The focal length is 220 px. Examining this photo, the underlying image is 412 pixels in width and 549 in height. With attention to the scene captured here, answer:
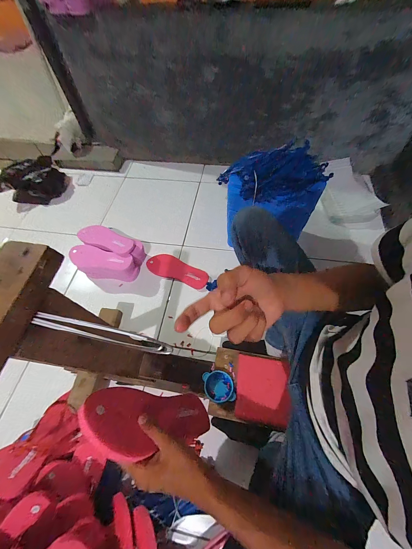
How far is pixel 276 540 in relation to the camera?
0.26 m

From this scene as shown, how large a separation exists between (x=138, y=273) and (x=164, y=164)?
25.73 inches

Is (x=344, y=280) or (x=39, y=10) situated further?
(x=39, y=10)

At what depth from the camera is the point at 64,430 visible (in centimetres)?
53.7

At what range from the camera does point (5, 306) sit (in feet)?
0.67

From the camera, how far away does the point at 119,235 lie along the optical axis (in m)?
0.82

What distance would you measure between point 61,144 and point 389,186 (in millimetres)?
1531

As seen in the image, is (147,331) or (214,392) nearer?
(214,392)

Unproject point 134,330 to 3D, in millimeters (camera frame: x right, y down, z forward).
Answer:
(-238, 186, 737)

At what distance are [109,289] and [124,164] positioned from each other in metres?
0.76

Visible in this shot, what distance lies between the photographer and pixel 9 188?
3.248 feet

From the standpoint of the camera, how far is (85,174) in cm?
112.0

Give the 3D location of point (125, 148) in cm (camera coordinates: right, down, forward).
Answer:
(-40.6, -63.8, 112.5)

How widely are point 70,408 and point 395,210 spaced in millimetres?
1233

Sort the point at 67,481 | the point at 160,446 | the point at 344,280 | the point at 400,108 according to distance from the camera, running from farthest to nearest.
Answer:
the point at 400,108 > the point at 67,481 > the point at 344,280 > the point at 160,446

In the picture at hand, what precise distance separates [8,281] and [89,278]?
67.3cm

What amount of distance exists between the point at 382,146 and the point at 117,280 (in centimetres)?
116.1

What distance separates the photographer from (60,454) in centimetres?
50.1

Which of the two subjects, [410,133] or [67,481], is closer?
[67,481]

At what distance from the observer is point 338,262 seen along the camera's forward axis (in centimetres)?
80.8

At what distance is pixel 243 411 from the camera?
1.736 feet

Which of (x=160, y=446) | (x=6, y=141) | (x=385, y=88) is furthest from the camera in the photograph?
(x=6, y=141)

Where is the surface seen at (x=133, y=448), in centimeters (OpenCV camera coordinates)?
(-9.5, 22.9, 29.1)
